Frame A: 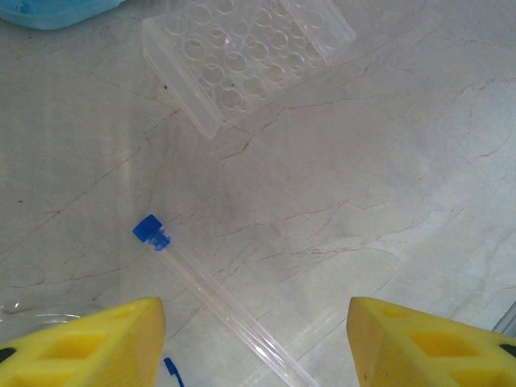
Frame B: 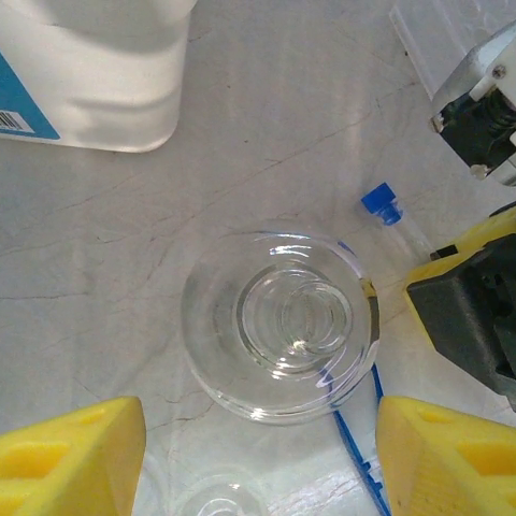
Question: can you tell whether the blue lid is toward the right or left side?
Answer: right

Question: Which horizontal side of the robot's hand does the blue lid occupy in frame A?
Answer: left

